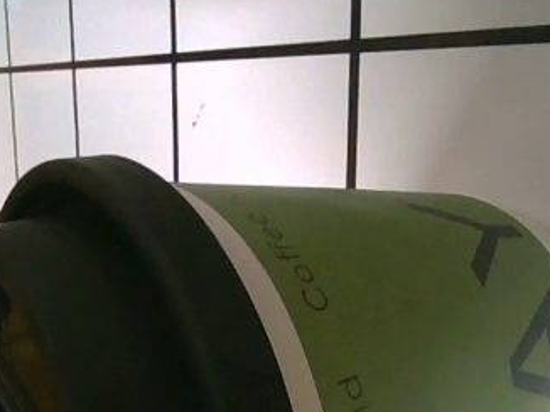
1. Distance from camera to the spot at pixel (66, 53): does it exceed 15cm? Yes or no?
yes
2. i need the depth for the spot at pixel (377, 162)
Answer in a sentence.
Seen from the camera, the spot at pixel (377, 162) lies at a depth of 19.4cm.
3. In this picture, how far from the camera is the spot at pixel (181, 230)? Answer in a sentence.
The spot at pixel (181, 230) has a depth from the camera of 8.0cm.
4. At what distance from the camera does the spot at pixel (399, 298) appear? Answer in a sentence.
The estimated depth of the spot at pixel (399, 298) from the camera is 9.7cm.
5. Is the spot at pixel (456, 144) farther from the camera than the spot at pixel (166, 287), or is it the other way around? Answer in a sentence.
Of the spot at pixel (456, 144) and the spot at pixel (166, 287), the more distant from the viewpoint is the spot at pixel (456, 144).
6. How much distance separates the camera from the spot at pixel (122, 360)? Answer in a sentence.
The spot at pixel (122, 360) appears at a camera distance of 7.2cm.
